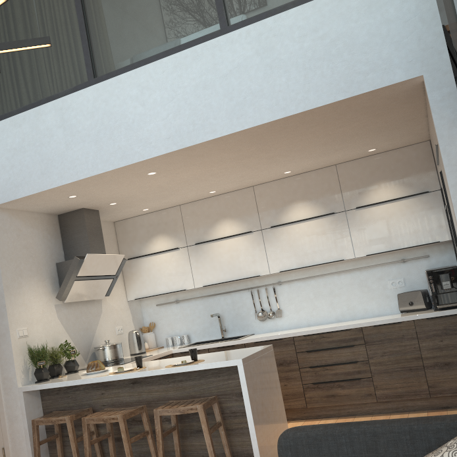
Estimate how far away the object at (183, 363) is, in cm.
435.1
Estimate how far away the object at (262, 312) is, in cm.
636.2
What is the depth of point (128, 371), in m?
4.640
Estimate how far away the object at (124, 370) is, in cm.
461.4
